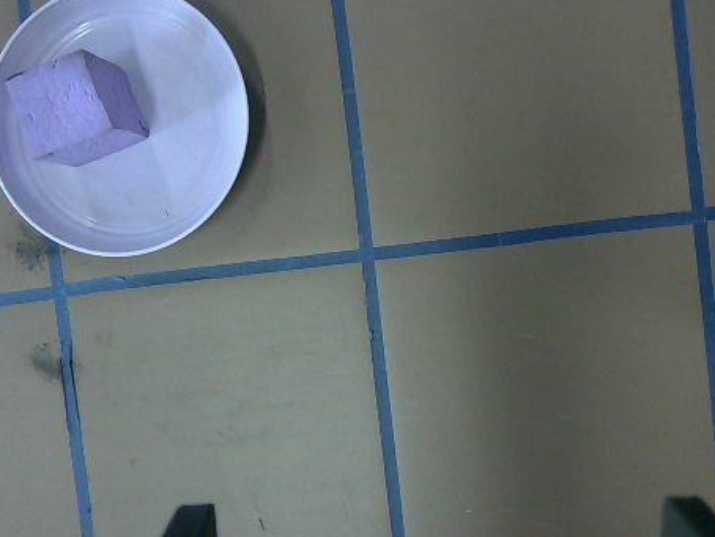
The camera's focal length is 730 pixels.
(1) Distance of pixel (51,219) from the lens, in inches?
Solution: ~21.6 inches.
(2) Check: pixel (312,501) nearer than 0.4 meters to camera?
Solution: No.
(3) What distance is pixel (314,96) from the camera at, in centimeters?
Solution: ~54.1 centimeters.
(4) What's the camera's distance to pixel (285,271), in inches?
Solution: ~21.6 inches.
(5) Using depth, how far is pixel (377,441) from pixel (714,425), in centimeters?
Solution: ~24.5 centimeters.
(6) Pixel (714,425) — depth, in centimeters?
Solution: ~51.9 centimeters.
